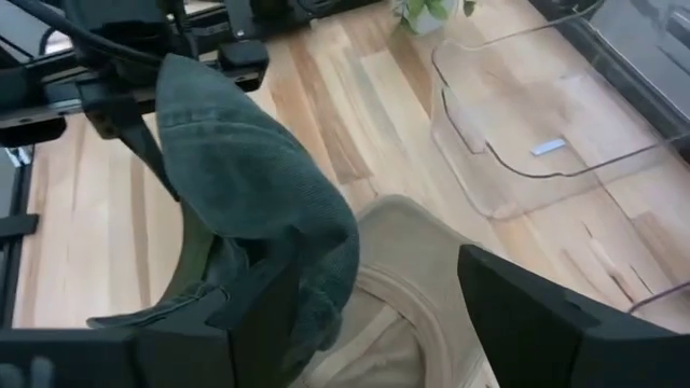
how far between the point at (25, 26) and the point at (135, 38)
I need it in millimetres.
502
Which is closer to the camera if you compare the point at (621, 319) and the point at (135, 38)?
point at (621, 319)
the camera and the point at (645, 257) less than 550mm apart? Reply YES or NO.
YES
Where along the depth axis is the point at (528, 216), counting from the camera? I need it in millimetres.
362
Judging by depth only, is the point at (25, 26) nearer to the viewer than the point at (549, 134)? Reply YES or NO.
NO
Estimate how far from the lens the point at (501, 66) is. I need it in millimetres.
458
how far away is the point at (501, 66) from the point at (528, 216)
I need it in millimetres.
215
